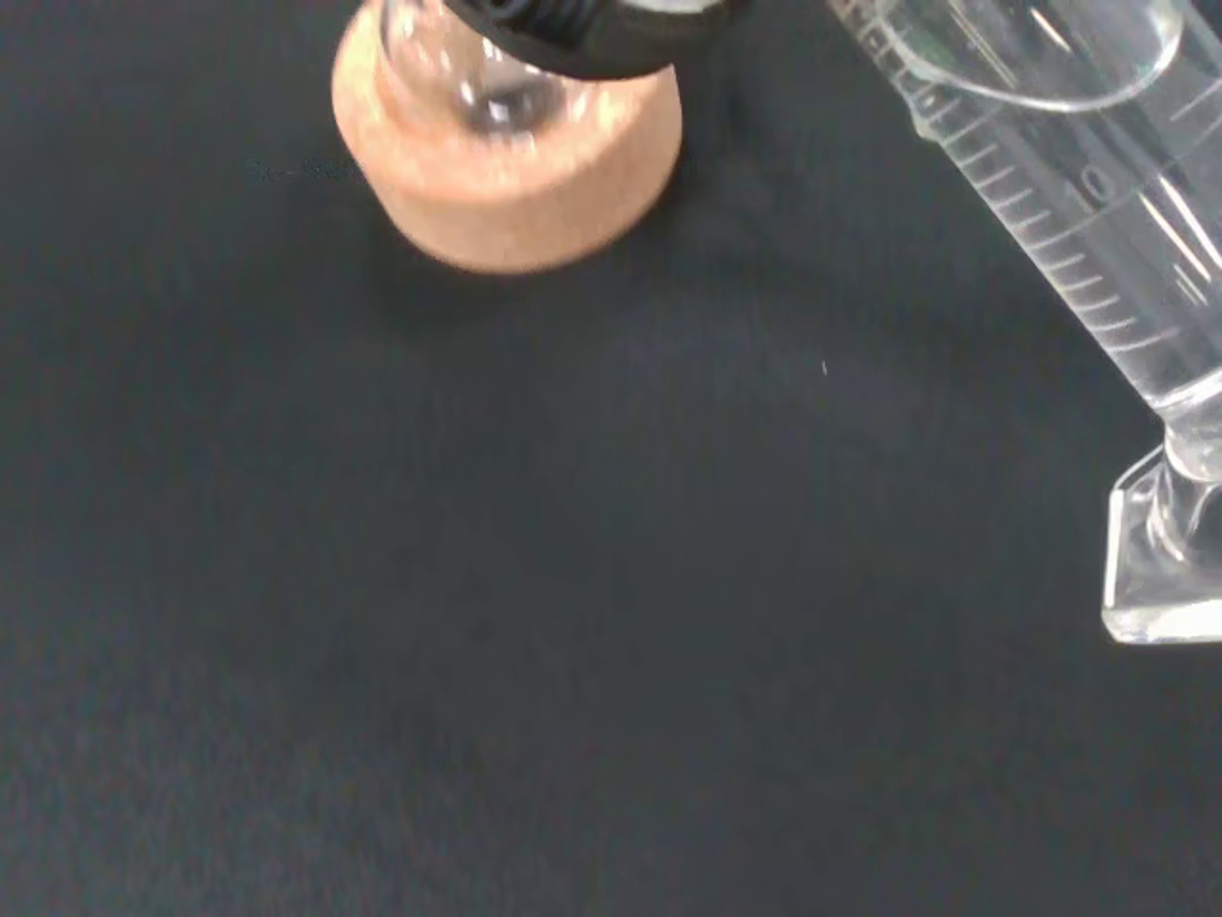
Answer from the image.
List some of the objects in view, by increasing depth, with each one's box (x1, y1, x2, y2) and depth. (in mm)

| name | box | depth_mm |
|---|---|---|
| round glass flask | [380, 0, 592, 141] | 245 |
| cork ring stand | [332, 0, 682, 273] | 255 |

